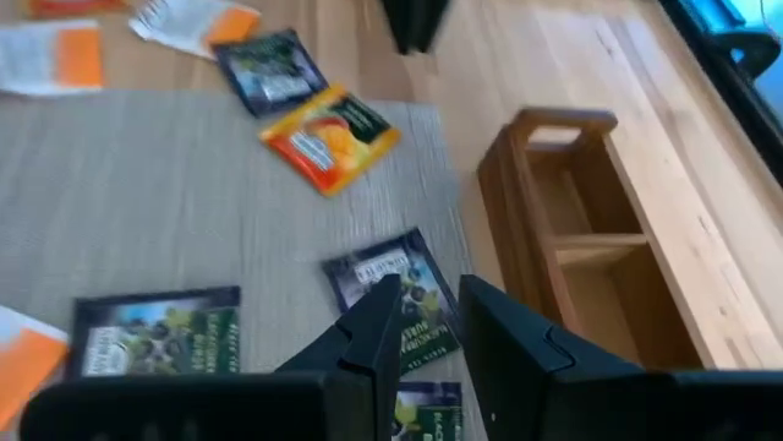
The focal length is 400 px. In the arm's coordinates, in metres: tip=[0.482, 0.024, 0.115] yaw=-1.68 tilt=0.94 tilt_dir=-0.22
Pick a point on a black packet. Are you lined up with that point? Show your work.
Black packet: at (423, 295)
Where the gripper would land, going straight down: (384, 377)
Offset right in the picture ~ 0.021 m
Offset up in the picture ~ 0.046 m
Picture right, in the arm's axes = (cos(yaw), sin(yaw)) = (cos(-1.68), sin(-1.68)) = (-0.109, -0.994)
Picture up, in the arm's axes = (-sin(yaw), cos(yaw)) = (0.994, -0.109)
Move = offset right * picture right + offset up * picture up = 0.021 * (-0.109, -0.994) + 0.046 * (0.994, -0.109) = (0.043, -0.026) m
Target = tip + move = (0.482, 0.024) + (0.043, -0.026) = (0.525, -0.002) m
Length of the move = sqrt(0.043**2 + (-0.026)**2) = 0.050 m
Lined up (within 0.02 m)? 0.050 >= 0.02, so no
